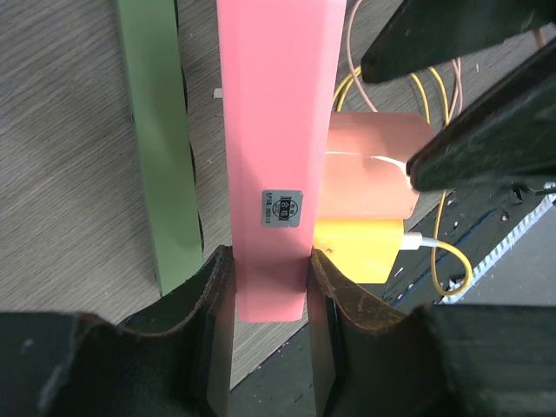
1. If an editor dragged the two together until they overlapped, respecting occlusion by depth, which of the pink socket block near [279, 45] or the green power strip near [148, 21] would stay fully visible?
the pink socket block
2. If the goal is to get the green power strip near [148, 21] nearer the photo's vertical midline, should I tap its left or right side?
left
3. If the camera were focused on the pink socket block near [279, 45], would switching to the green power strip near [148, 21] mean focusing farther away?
yes
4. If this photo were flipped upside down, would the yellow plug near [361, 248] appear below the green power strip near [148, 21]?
no
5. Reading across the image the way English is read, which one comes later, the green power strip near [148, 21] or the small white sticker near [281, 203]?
the small white sticker
